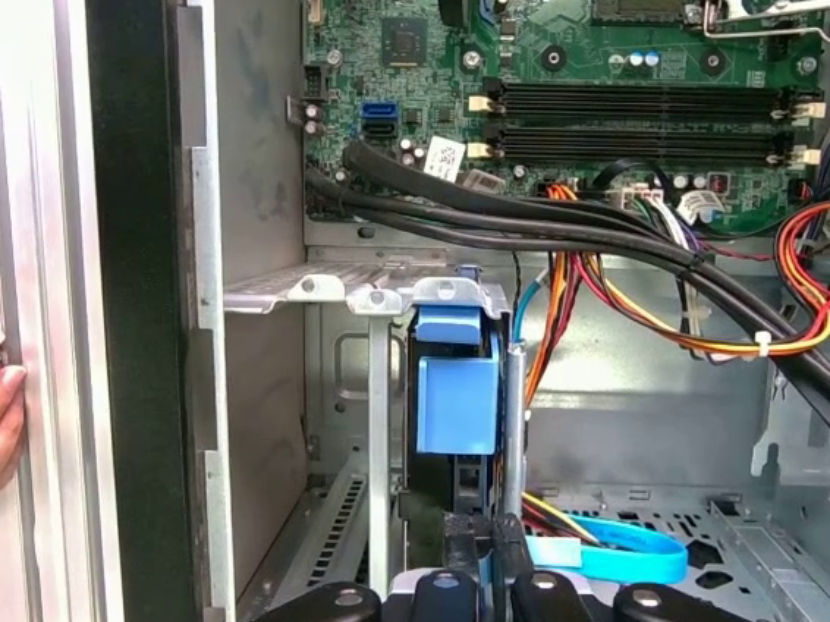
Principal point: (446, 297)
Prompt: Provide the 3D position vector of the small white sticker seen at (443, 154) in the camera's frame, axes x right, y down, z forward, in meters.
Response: -0.001, -0.053, 0.217

